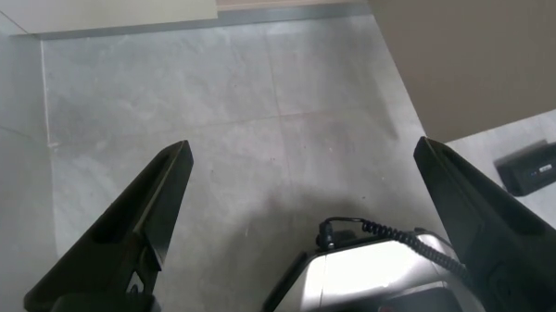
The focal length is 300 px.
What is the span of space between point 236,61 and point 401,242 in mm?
611

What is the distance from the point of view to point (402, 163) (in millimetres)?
824

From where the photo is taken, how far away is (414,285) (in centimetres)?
53.2

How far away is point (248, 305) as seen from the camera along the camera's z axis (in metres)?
0.700

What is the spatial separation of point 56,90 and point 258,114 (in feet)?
1.640

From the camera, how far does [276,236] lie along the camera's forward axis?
74.2 centimetres

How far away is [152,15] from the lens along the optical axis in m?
0.677

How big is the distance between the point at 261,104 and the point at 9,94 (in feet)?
1.778

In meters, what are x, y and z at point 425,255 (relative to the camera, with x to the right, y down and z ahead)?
(0.264, 0.177, 0.528)

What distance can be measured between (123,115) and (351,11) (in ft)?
2.261

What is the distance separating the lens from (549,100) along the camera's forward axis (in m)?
0.433

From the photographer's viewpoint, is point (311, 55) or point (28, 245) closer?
point (28, 245)

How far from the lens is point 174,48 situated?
81.6 cm

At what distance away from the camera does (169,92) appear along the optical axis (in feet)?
2.602

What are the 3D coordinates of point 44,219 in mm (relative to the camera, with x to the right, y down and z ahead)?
(-519, 143, 670)

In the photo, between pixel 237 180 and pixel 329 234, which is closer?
pixel 329 234

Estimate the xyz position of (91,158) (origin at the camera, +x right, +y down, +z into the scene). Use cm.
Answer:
(-45.4, 0.7, 73.6)

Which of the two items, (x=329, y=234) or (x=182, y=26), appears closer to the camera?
(x=329, y=234)

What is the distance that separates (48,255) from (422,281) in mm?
780

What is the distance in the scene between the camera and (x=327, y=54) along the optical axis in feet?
2.858

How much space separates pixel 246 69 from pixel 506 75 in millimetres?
586
